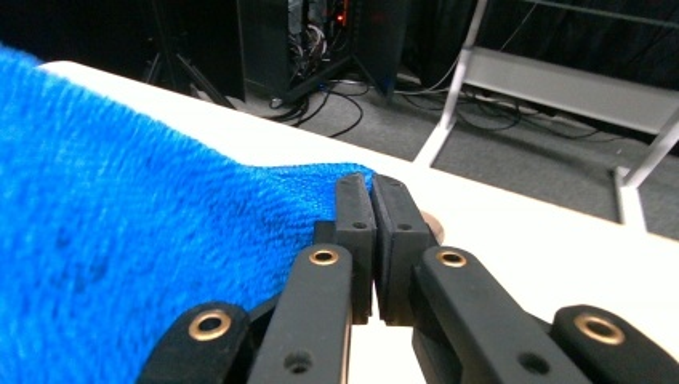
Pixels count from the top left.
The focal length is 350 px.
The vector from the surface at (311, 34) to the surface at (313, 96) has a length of 11 in.
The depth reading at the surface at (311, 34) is 64 in.
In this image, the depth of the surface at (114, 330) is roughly 3 in.
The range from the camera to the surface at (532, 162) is 57 in.
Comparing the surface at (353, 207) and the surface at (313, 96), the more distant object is the surface at (313, 96).
